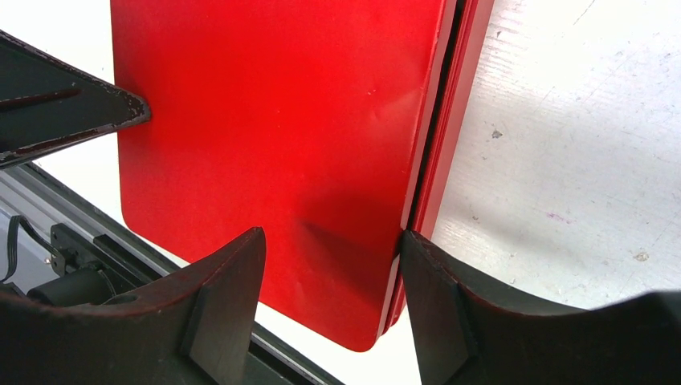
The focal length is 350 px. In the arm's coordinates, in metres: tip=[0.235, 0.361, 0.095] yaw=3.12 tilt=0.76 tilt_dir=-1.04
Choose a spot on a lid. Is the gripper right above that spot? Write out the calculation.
Lid: pixel (273, 120)
Where the gripper would land: (340, 227)
Gap right in the image ~ -0.035 m
Gap up in the image ~ 0.046 m
Image right, in the arm's axes = (cos(yaw), sin(yaw)) = (cos(3.12), sin(3.12)) = (-1.000, 0.022)
Image up, in the arm's axes = (-sin(yaw), cos(yaw)) = (-0.022, -1.000)
Move = gap right * image right + gap up * image up = -0.035 * (-1.000, 0.022) + 0.046 * (-0.022, -1.000) = (0.034, -0.047) m
Goal = tip + move = (0.235, 0.361) + (0.034, -0.047) = (0.269, 0.314) m
Length of the move = sqrt(0.034**2 + (-0.047)**2) = 0.058 m
Lined up (within 0.02 m)? 0.058 >= 0.02, so no
